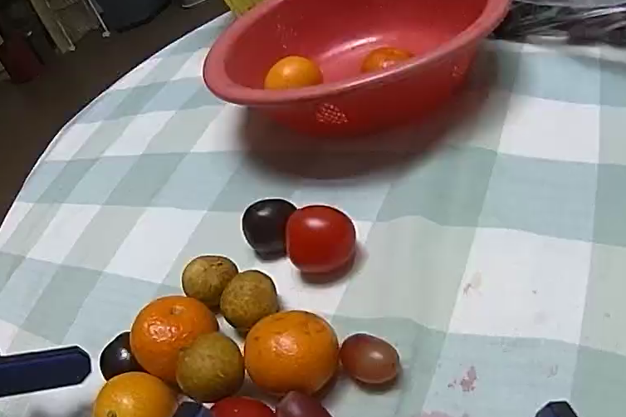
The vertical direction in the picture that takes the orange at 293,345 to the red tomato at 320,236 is up.
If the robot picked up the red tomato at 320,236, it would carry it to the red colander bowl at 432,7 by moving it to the right in the frame.
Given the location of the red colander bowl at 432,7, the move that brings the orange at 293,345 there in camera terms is 7 centimetres right, 22 centimetres up and 15 centimetres forward.
